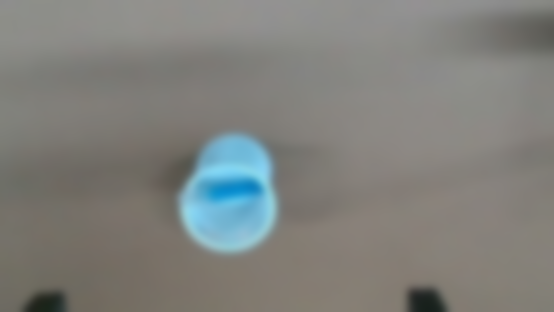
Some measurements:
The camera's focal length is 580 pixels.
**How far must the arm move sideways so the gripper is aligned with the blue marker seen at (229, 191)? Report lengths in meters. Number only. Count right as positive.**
-0.032

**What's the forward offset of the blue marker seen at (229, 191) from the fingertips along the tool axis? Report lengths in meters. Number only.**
0.410

